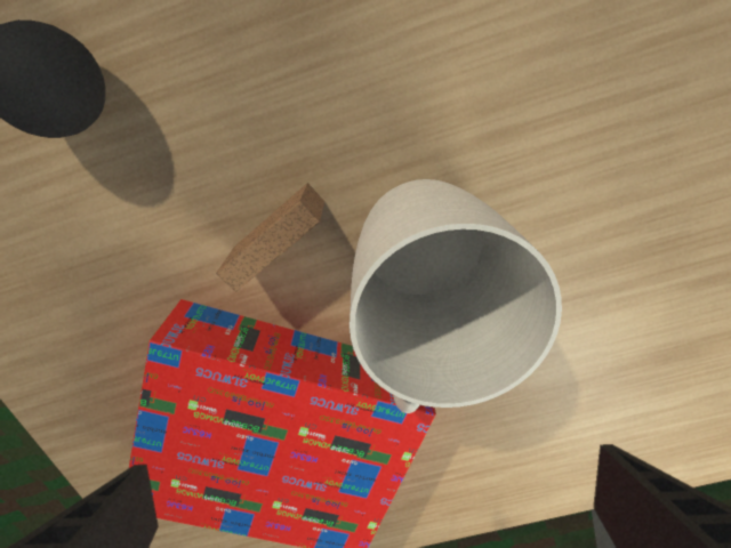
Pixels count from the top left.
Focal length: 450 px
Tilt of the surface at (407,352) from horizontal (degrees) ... 88 degrees
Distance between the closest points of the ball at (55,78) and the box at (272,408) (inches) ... 4.7 inches
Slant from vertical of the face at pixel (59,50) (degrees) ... 27 degrees
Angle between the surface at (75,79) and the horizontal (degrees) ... 62 degrees
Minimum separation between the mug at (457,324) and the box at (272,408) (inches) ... 0.6 inches
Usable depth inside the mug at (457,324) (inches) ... 4.2 inches
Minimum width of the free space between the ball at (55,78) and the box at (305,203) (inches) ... 4.0 inches
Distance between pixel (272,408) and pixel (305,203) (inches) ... 5.4 inches
